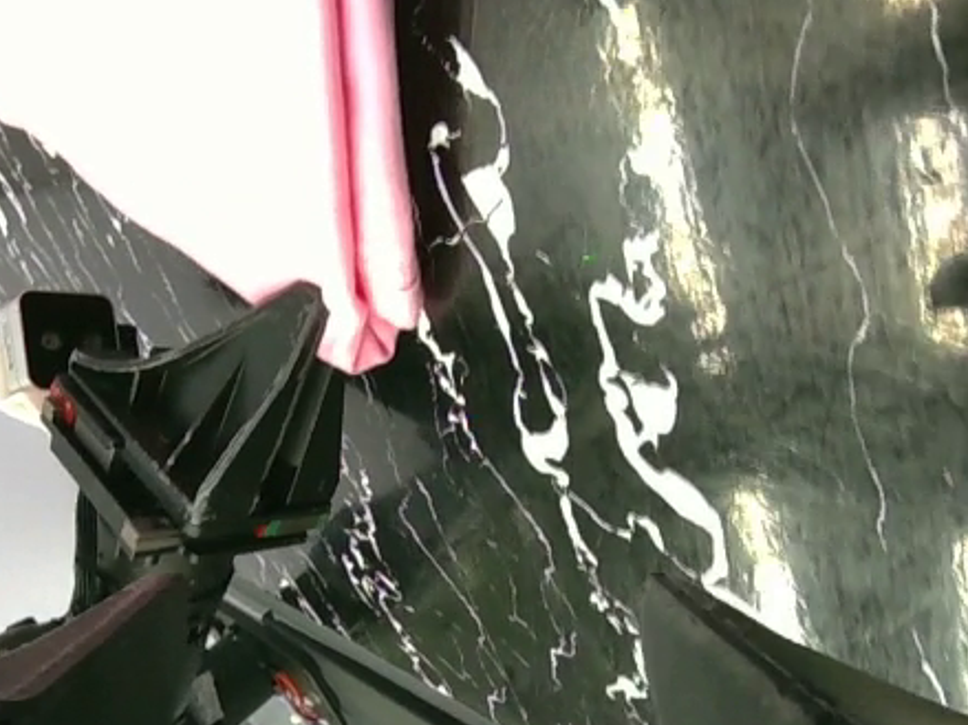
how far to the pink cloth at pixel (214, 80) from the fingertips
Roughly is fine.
Distance from the claw tips to the pink cloth at pixel (214, 80) is estimated at 14 cm.
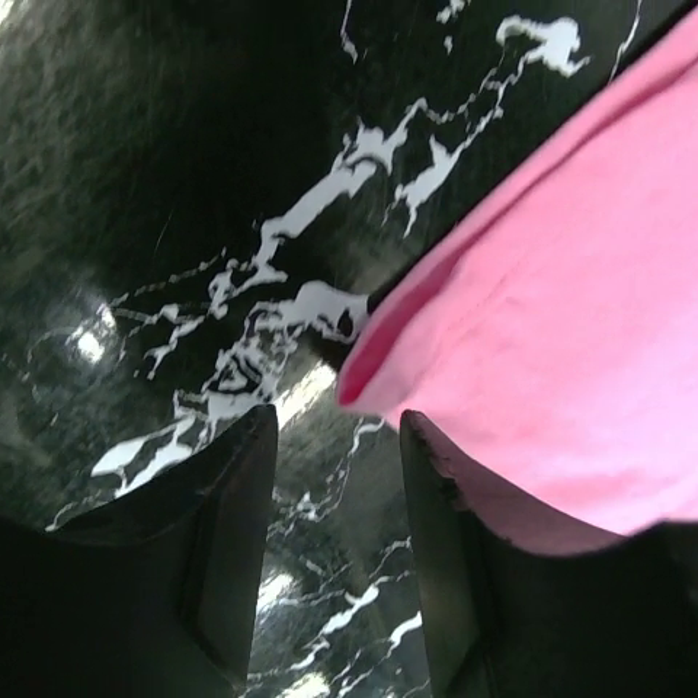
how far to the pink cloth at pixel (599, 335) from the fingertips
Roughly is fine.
Distance from the claw tips to the pink cloth at pixel (599, 335) is estimated at 9 cm.
